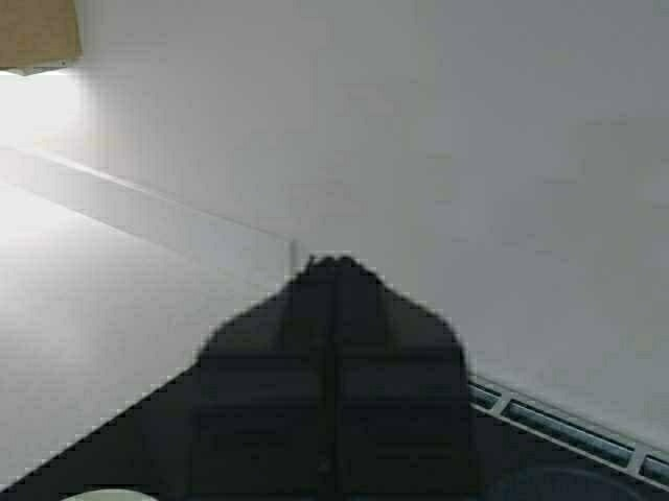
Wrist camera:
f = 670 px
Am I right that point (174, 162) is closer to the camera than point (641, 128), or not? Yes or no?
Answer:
no
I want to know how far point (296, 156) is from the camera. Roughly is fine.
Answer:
945 mm
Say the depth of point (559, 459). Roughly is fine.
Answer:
755 mm
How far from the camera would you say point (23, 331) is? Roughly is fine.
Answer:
945 mm
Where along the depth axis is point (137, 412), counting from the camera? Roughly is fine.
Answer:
801 mm
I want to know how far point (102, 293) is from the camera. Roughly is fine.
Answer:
1044 mm
